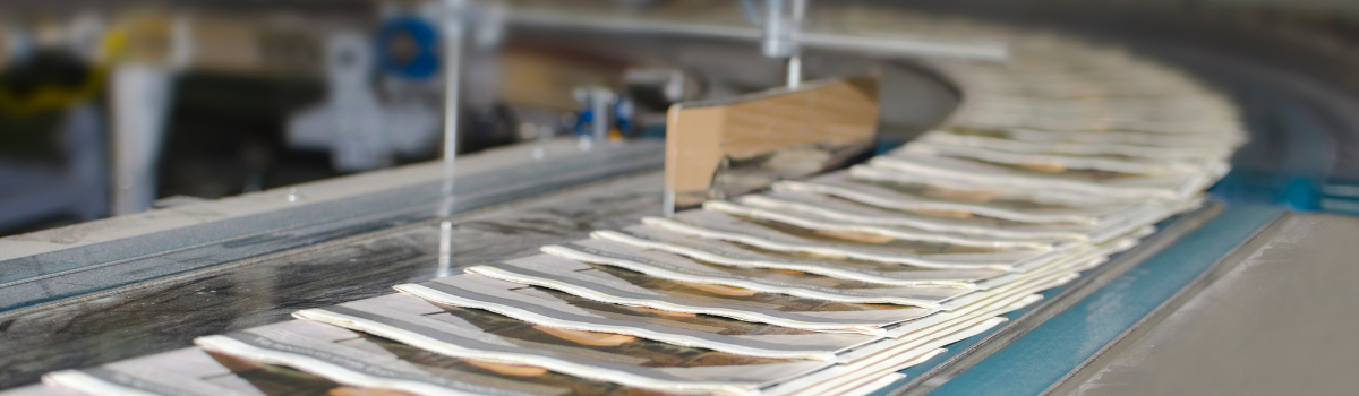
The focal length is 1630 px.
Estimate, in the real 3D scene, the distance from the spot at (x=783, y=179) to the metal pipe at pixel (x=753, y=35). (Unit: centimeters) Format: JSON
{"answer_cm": 15.8}
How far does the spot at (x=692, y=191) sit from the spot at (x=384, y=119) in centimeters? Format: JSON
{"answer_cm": 67.2}
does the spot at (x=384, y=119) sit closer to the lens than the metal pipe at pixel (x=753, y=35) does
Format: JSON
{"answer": false}
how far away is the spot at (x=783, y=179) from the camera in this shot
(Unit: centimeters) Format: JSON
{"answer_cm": 93.7}
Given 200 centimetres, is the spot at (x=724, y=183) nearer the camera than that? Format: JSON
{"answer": true}
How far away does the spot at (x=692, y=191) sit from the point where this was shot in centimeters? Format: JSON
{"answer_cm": 85.8}
